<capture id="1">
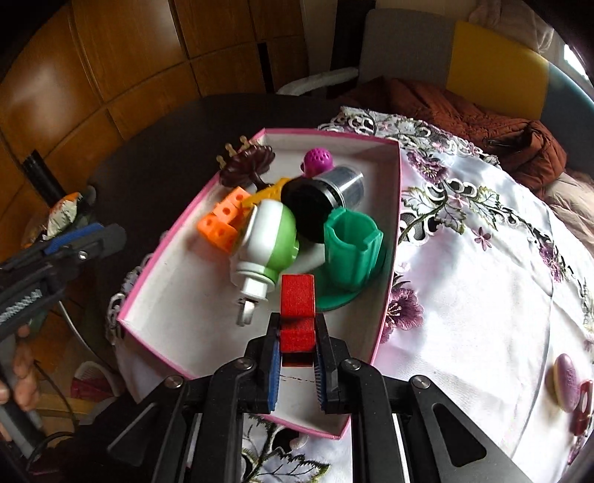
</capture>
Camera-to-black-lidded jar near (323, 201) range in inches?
6.4 in
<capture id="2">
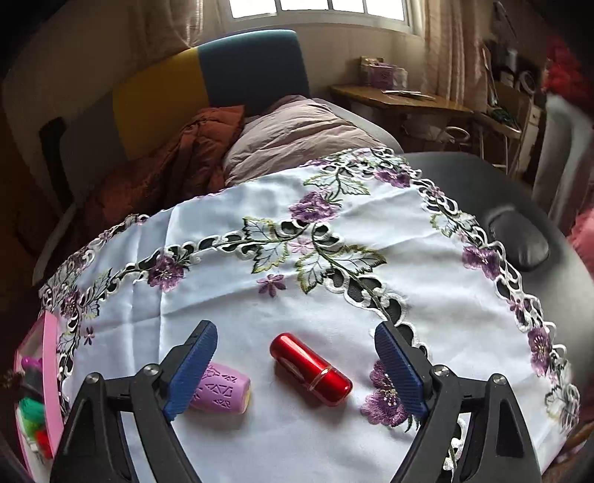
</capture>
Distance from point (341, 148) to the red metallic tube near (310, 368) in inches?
16.5 in
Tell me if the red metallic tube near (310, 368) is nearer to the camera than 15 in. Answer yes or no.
yes
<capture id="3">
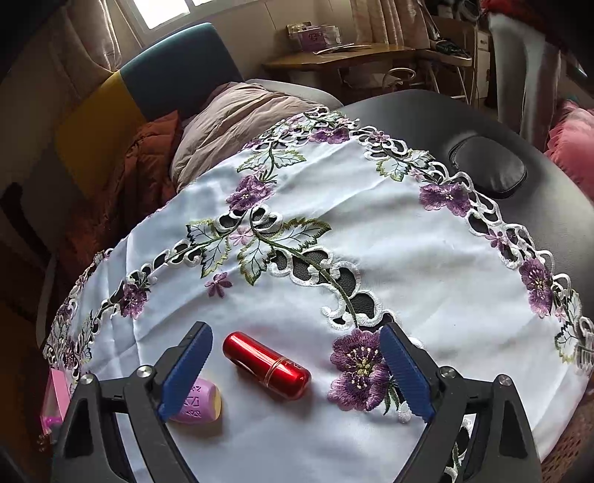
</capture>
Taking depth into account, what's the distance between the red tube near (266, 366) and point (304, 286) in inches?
3.0 in
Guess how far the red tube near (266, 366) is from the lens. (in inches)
5.7 in
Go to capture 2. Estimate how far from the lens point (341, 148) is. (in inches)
16.7 in
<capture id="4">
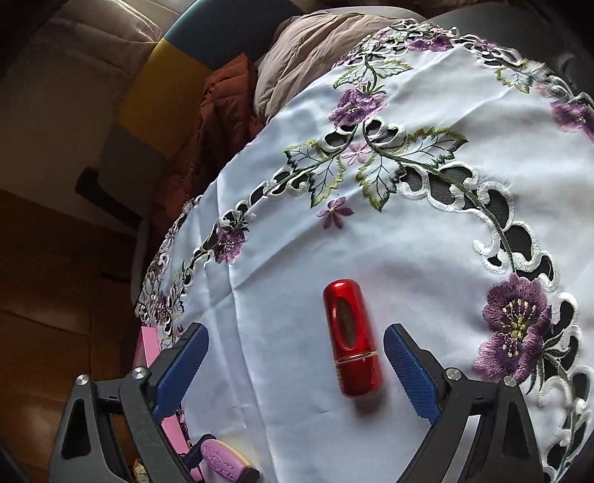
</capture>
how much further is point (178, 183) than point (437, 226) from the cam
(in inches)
19.6 in
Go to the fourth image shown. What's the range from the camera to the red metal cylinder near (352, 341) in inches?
4.8 in
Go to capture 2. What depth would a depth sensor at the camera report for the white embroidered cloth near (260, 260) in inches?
9.9 in
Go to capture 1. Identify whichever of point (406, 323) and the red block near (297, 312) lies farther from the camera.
point (406, 323)
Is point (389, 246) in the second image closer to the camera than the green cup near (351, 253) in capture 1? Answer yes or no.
no
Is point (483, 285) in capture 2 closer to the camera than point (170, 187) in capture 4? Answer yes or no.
yes
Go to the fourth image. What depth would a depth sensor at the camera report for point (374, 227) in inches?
6.0 in
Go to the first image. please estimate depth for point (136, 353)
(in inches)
6.2 in
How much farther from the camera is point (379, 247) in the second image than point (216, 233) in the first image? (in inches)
1.9 in
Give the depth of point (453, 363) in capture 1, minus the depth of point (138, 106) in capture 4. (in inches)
-16.7 in
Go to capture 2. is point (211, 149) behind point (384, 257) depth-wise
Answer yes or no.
yes
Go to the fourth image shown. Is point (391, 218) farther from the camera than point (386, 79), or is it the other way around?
point (386, 79)
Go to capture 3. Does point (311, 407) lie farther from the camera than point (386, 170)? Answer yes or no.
no
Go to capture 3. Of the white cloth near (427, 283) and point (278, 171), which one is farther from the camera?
point (278, 171)
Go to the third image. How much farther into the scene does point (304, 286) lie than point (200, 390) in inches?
1.9 in
